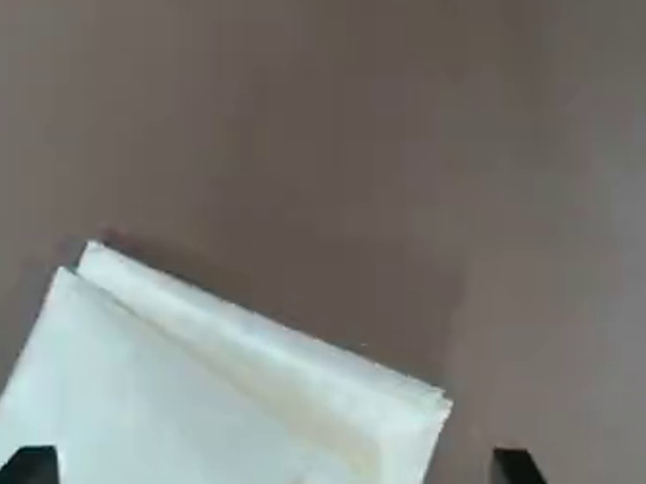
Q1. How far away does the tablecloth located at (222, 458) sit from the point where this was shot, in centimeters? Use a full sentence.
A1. From the viewpoint of this photo, the tablecloth located at (222, 458) is 33.2cm away.

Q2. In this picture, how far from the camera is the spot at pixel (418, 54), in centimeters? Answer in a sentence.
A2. The distance between the camera and the spot at pixel (418, 54) comes out to 36.7cm.

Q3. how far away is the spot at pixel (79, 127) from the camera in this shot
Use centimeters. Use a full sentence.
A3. The distance between the lens and the spot at pixel (79, 127) is 33.9cm.

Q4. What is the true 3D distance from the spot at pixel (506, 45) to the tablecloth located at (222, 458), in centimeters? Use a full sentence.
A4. Measured in 3D, the distance from the spot at pixel (506, 45) to the tablecloth located at (222, 458) is 24.3cm.

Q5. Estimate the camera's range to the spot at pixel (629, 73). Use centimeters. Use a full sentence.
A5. Along the camera's viewing axis, the spot at pixel (629, 73) is 38.7cm out.

